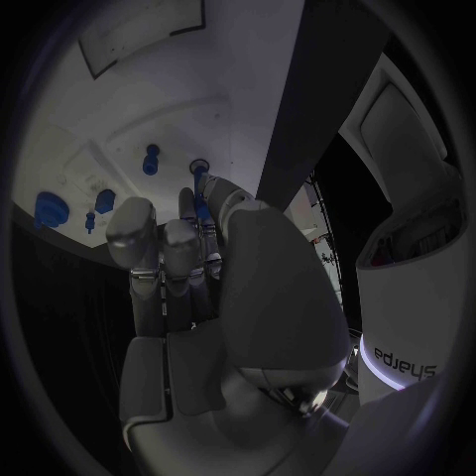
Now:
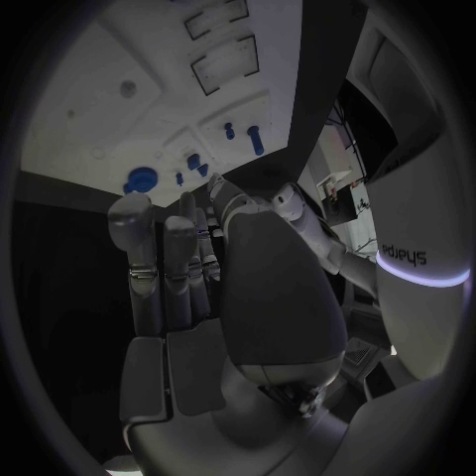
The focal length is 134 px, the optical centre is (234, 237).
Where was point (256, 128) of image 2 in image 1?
[205, 164]
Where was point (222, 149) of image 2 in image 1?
[148, 189]
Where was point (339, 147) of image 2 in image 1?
[306, 205]
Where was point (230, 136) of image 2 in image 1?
[149, 169]
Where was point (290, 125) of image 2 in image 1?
[260, 171]
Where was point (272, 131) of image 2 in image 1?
[232, 175]
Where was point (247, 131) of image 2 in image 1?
[189, 166]
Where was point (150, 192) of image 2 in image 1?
[67, 226]
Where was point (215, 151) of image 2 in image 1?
[141, 191]
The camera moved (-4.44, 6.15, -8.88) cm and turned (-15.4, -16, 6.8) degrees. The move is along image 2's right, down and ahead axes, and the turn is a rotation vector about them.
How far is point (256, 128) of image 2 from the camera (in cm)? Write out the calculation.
In image 1: (205, 164)
Lens distortion: too large to triangulate
Depth by eye ≈ 19.9 cm
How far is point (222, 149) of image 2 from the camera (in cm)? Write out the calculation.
In image 1: (148, 189)
Lens distortion: too large to triangulate
Depth by eye ≈ 23.7 cm
